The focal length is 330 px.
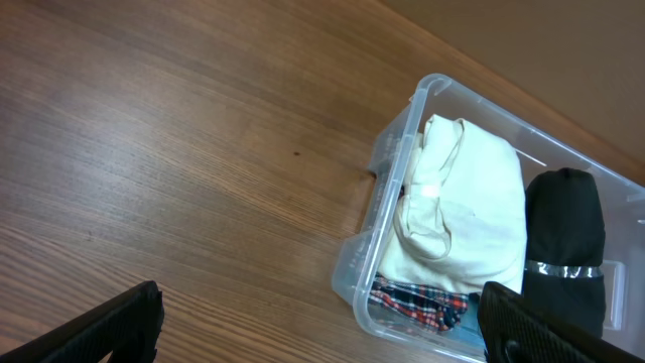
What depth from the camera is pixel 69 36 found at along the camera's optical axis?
0.379 m

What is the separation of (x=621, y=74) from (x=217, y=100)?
0.587m

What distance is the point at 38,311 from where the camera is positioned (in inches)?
12.71

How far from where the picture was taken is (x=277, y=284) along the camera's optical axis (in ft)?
1.296

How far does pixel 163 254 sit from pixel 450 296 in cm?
33.4

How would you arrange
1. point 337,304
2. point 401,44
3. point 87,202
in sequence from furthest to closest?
point 401,44
point 337,304
point 87,202

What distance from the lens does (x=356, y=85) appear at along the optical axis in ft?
1.576

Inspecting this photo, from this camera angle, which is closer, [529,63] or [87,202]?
[87,202]

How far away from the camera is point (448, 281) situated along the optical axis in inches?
14.11

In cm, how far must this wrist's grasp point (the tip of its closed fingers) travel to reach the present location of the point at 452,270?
27.1

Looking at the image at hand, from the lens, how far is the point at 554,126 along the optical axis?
59.0cm

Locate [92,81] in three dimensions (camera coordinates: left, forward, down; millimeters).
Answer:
(270, 377, -118)

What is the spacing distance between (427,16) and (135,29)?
1.386 ft

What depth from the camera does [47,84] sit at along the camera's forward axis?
1.190ft

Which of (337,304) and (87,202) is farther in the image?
(337,304)

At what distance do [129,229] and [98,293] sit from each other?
0.234ft

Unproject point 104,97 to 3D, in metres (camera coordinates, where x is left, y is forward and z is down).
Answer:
(0.256, 0.377, -0.099)

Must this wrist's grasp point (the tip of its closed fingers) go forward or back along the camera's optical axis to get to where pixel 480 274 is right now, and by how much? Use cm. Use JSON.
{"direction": "forward", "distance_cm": 23.0}

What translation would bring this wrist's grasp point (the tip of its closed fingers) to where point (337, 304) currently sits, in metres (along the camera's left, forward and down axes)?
(-0.017, 0.317, 0.120)

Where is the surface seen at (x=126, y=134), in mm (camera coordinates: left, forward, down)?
(229, 377, -55)

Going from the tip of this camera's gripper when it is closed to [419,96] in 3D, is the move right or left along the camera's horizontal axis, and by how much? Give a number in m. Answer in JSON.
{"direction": "right", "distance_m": 0.102}

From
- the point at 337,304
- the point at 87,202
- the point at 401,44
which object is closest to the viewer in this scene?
the point at 87,202

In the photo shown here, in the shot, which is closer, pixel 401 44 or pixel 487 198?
pixel 487 198

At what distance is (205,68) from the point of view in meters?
0.419

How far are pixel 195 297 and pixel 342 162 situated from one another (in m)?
0.246

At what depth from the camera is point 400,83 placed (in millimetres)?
505

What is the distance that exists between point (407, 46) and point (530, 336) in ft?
1.713
